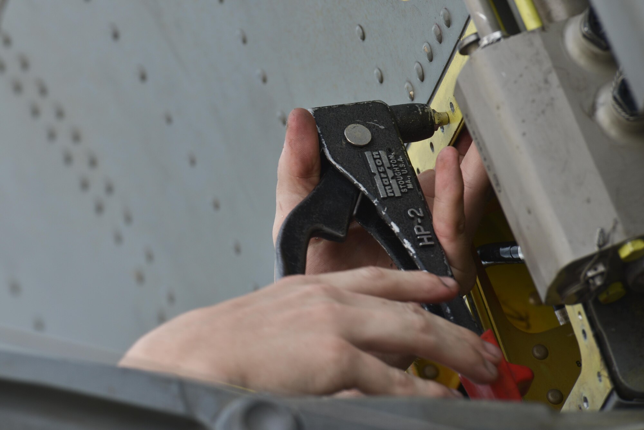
(1) Could you estimate how far the metal bolt at pixel [593, 30] is from the camera?
(A) 15.3 inches (B) 23.4 inches (C) 10.1 inches
Solution: A
(2) From where this photo was taken, how far away is the hand riveter at pixel [381, 206]?
(A) 19.9 inches (B) 11.0 inches (C) 36.2 inches
Solution: A
(3) Let me check the distance from the hand riveter at pixel [381, 206] to the metal bolt at pixel [593, 30].
(A) 6.3 inches (B) 1.2 inches (C) 3.6 inches (D) 2.1 inches
Solution: A
